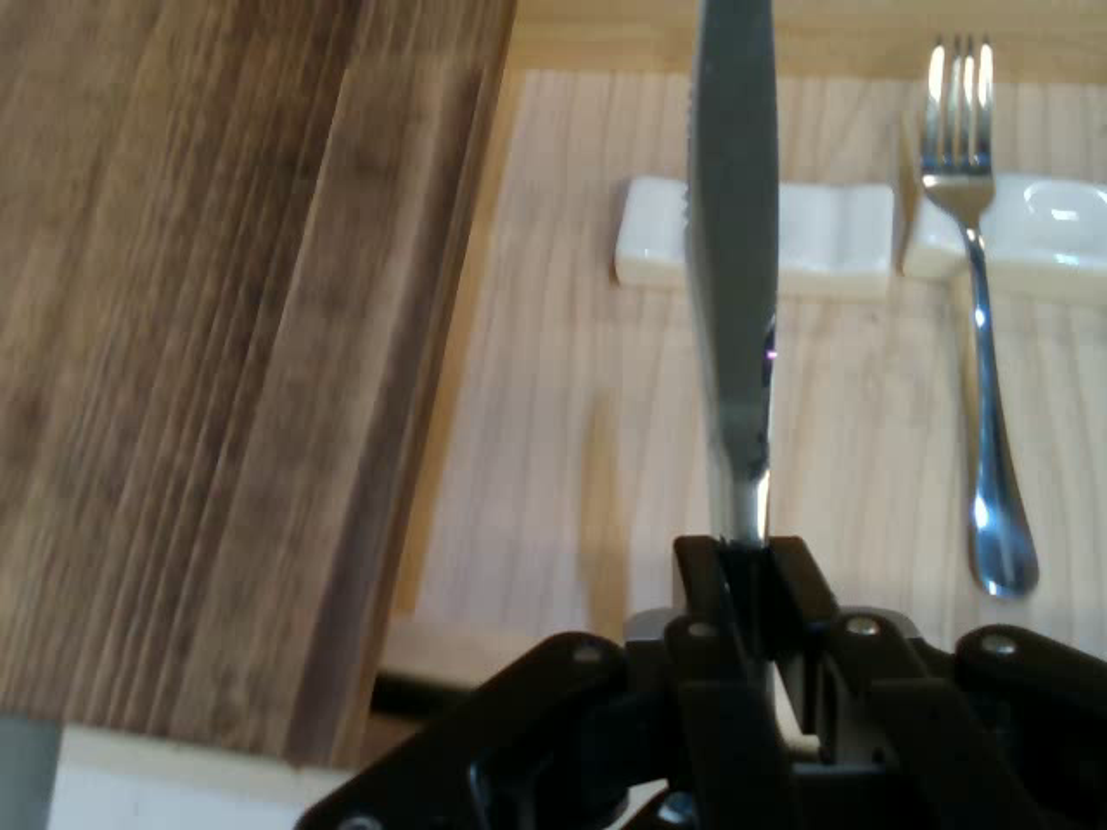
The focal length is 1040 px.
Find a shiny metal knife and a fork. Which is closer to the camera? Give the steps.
Shiny metal knife: at (732, 137), depth ~ 15.7 cm
Fork: at (955, 151), depth ~ 41.4 cm
Compare the depths: 15.7 < 41.4
Closer: shiny metal knife
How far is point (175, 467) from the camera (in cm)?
31.2
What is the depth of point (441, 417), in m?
0.426
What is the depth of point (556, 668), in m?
0.129
